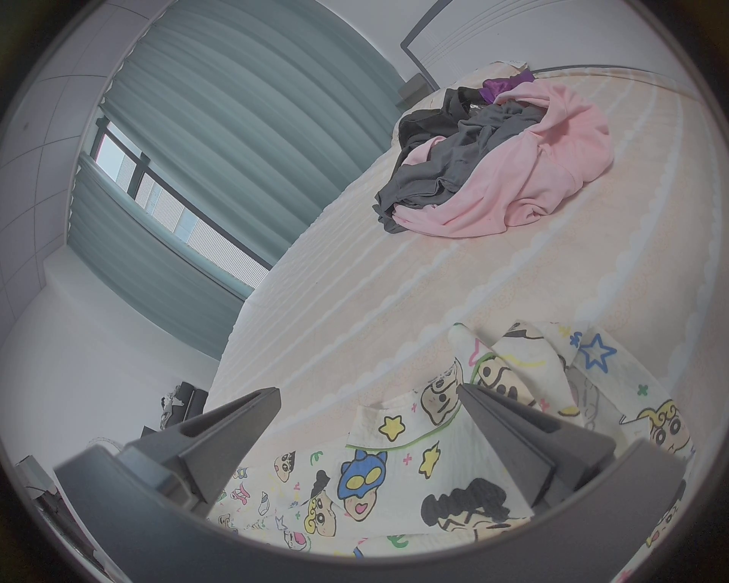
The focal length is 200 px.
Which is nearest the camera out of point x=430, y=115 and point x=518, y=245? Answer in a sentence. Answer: That's point x=518, y=245.
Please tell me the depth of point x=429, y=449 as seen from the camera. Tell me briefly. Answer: About 11.2 cm from the camera.
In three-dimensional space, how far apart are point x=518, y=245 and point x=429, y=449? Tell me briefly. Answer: Straight line: 19.5 cm.
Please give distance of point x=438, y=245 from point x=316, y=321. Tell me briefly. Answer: Approximately 24.6 cm.
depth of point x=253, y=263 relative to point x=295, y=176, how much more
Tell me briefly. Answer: Approximately 42.3 cm.
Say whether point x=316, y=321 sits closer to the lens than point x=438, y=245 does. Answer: no
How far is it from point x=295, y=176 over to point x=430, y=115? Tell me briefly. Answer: Roughly 123.7 cm in a straight line.
